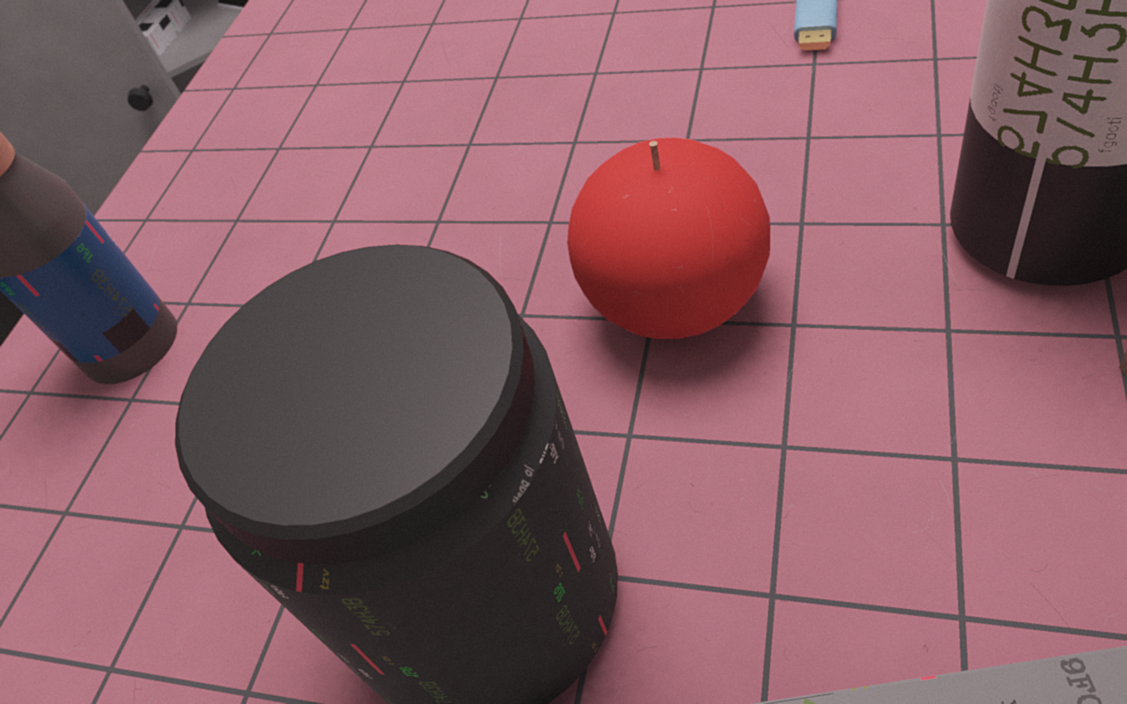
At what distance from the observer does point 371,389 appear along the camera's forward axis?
19.3cm

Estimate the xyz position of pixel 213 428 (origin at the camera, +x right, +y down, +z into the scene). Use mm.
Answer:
(-75, 16, 195)

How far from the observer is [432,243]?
1.303ft

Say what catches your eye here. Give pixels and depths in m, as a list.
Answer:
- jar (404, 477): 0.178 m

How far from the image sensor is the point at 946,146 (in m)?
0.372

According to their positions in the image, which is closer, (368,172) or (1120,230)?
(1120,230)

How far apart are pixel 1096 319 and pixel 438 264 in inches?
9.02

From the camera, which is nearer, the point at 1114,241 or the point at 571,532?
the point at 571,532

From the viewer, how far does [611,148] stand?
0.413 meters

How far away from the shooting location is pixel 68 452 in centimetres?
36.3

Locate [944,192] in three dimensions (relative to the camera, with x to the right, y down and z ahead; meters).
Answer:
(0.148, -0.062, 0.357)

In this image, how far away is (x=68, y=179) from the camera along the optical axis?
119.4cm

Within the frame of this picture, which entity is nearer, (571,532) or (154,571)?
(571,532)

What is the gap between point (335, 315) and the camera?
0.686ft

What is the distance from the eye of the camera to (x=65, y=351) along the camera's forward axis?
14.50 inches

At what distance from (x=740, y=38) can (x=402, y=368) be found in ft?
1.045

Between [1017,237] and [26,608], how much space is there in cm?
36.2

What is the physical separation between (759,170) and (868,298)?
8.3 cm
